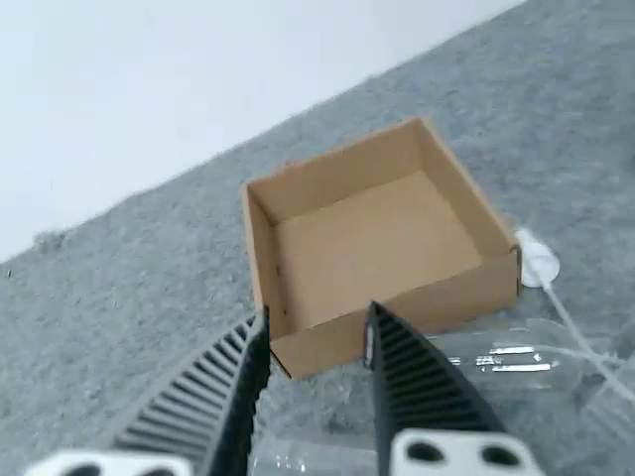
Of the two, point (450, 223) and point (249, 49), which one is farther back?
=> point (249, 49)
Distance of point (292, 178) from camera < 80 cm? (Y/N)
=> Y
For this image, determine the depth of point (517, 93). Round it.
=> about 43 cm
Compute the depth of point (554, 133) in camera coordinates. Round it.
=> about 38 cm
